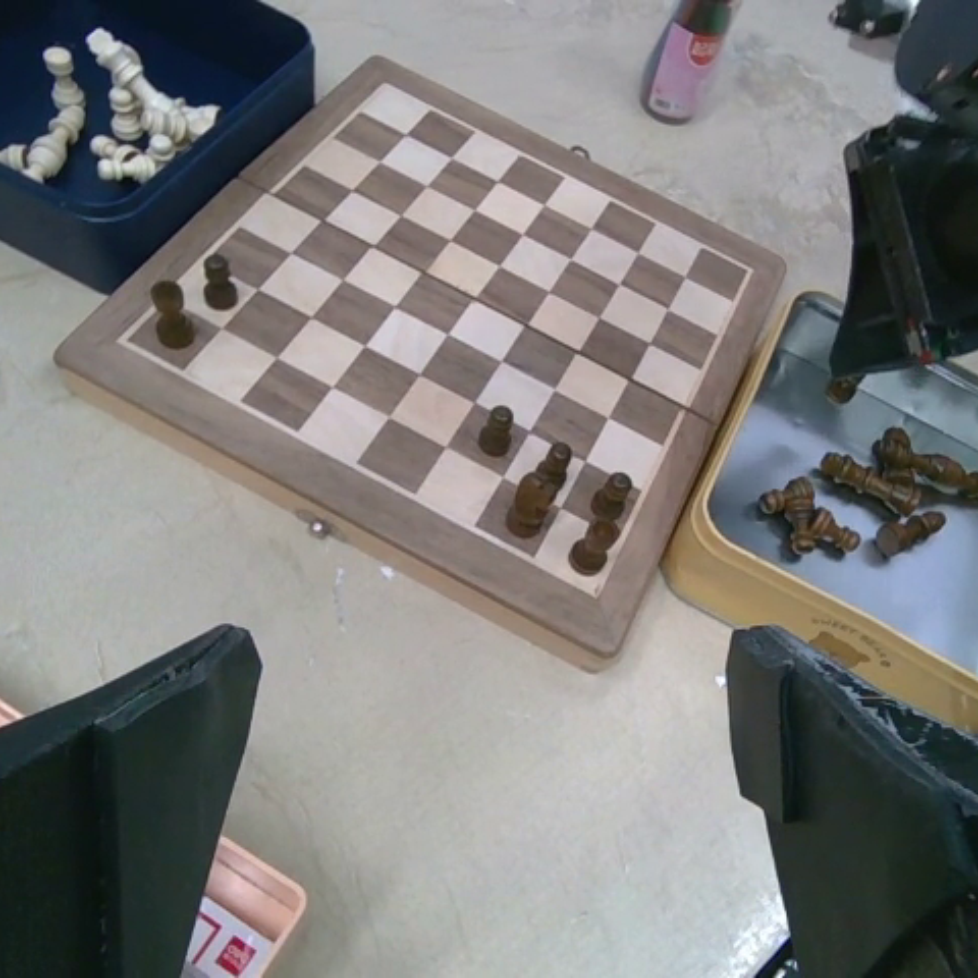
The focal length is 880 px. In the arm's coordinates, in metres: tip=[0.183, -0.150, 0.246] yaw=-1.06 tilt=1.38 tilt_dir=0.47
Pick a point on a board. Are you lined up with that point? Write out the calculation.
Board: at (467, 276)
Spot straight below the gripper: (402, 865)
Offset right in the picture ≈ 0.007 m
Offset up in the picture ≈ 0.289 m
Picture right, in the arm's axes = (cos(yaw), sin(yaw)) = (cos(-1.06), sin(-1.06)) = (0.489, -0.872)
Picture up, in the arm's axes = (-sin(yaw), cos(yaw)) = (0.872, 0.489)
Move = offset right · picture right + offset up · picture up = 0.007 · (0.489, -0.872) + 0.289 · (0.872, 0.489) = (0.255, 0.135) m
Goal = tip + move = (0.183, -0.150) + (0.255, 0.135) = (0.438, -0.015) m
Distance to move = √(0.255² + 0.135²) = 0.289 m
Lined up (within 0.02 m)? 0.289 ≥ 0.02, so no
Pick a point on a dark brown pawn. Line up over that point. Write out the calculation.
Dark brown pawn: at (166, 294)
Spot straight below the gripper: (402, 865)
Offset right in the picture ≈ -0.127 m
Offset up in the picture ≈ 0.220 m
Picture right, in the arm's axes = (cos(yaw), sin(yaw)) = (cos(-1.06), sin(-1.06)) = (0.489, -0.872)
Picture up, in the arm's axes = (-sin(yaw), cos(yaw)) = (0.872, 0.489)
Move = offset right · picture right + offset up · picture up = -0.127 · (0.489, -0.872) + 0.220 · (0.872, 0.489) = (0.130, 0.218) m
Goal = tip + move = (0.183, -0.150) + (0.130, 0.218) = (0.313, 0.068) m
Distance to move = √(0.130² + 0.218²) = 0.254 m
Lined up before the move (within 0.02 m)? 0.254 ≥ 0.02, so no
